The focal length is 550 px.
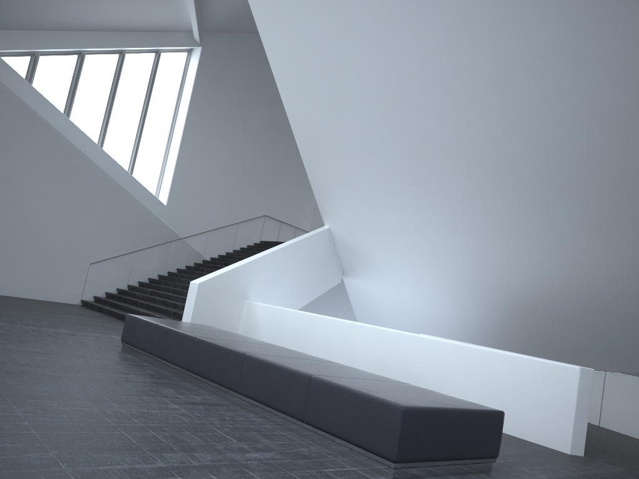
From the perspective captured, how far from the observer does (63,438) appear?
3794mm

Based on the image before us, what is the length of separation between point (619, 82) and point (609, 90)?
195mm

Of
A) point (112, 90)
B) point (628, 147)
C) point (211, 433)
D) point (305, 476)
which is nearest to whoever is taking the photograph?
point (305, 476)

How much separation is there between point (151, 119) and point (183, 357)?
13.8 meters

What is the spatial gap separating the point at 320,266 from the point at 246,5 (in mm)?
9780

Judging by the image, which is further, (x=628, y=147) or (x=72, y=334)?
(x=72, y=334)

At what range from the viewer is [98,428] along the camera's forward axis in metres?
4.17

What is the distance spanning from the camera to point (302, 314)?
37.6 feet

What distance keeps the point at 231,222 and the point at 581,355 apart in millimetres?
14068

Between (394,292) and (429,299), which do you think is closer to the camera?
(429,299)

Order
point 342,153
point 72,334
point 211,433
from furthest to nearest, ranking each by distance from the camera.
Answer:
point 342,153
point 72,334
point 211,433

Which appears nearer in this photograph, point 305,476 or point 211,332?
point 305,476

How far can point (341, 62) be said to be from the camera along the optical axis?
11.1 metres

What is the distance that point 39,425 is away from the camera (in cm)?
398

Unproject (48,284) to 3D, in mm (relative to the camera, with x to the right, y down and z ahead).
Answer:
(-7748, 1293, 15813)

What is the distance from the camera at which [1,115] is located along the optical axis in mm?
14388

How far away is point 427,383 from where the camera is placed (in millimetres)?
8722

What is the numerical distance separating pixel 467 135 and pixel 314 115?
185 inches

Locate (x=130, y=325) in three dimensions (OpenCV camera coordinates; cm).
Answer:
(-291, 132, 850)

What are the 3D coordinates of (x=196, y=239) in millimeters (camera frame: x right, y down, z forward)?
(-4517, 11, 20284)

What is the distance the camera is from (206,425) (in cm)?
488

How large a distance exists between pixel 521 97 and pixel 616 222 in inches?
93.2

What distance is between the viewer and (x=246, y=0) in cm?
1906
